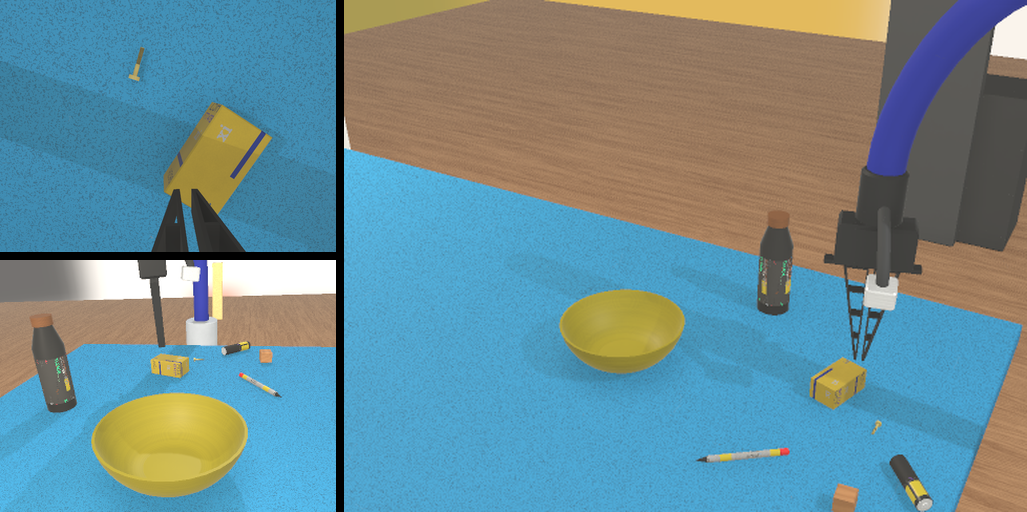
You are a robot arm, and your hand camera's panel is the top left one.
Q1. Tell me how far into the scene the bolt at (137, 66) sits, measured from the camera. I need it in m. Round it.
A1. 0.15m

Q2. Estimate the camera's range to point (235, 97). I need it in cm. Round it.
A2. 16cm

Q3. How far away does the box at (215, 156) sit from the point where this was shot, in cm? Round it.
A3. 14cm

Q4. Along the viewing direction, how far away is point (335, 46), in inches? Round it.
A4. 6in

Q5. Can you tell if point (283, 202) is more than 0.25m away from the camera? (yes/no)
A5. No

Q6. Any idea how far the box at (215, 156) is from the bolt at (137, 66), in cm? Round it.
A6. 8cm

